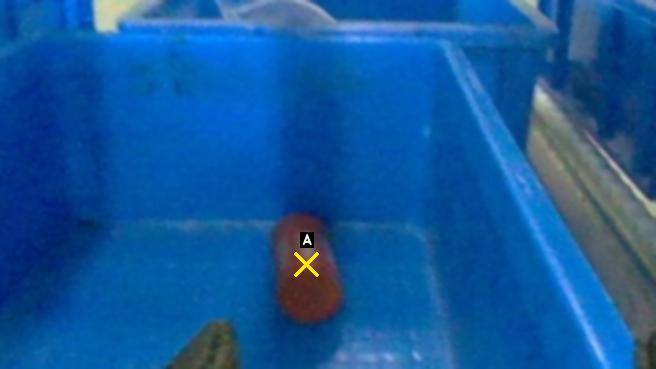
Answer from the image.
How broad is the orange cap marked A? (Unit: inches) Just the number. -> 1.6
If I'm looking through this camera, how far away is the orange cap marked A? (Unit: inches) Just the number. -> 19.2
